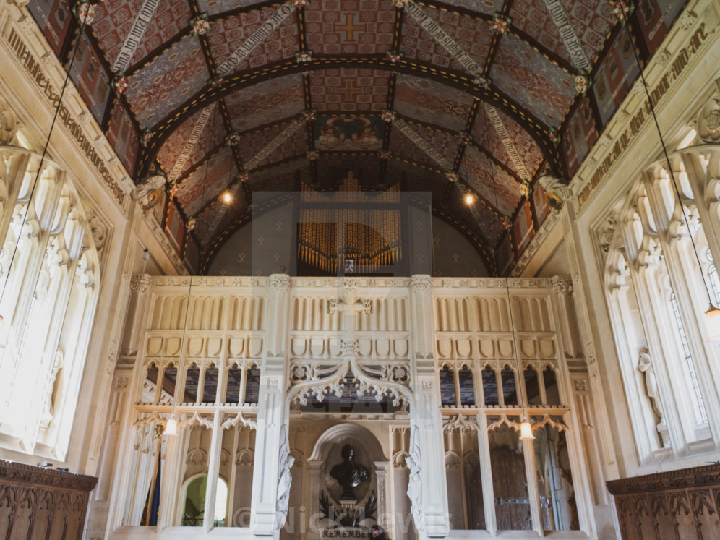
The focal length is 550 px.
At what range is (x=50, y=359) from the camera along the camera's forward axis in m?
8.18

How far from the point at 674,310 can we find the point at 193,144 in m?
9.84

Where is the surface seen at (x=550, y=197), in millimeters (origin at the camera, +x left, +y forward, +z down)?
(-3779, 11110, -1436)

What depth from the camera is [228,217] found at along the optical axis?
1569 centimetres

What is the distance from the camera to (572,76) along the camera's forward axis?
9.66 metres

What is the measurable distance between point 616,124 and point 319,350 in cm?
636

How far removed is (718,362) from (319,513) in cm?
1070

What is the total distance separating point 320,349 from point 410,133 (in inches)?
248

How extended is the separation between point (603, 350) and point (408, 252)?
6383mm

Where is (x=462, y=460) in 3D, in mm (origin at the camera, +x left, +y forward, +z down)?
(-2756, 15024, 5134)

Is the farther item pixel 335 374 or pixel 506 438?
pixel 506 438

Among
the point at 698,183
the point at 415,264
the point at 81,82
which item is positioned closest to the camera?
the point at 698,183

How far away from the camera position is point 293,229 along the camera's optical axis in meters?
15.5

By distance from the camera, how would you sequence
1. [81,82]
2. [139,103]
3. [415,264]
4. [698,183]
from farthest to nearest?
[415,264], [139,103], [81,82], [698,183]

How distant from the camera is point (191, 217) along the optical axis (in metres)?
14.1

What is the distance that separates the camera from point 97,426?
9.05 m

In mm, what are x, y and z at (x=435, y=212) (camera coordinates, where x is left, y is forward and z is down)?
(-2218, 16360, -1681)

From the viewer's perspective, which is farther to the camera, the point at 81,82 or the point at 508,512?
the point at 508,512

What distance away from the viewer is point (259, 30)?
10.5m

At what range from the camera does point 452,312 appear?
10914 millimetres

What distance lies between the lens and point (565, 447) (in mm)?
14085

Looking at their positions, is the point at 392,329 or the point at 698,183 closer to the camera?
the point at 698,183

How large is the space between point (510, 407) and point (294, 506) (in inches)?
288
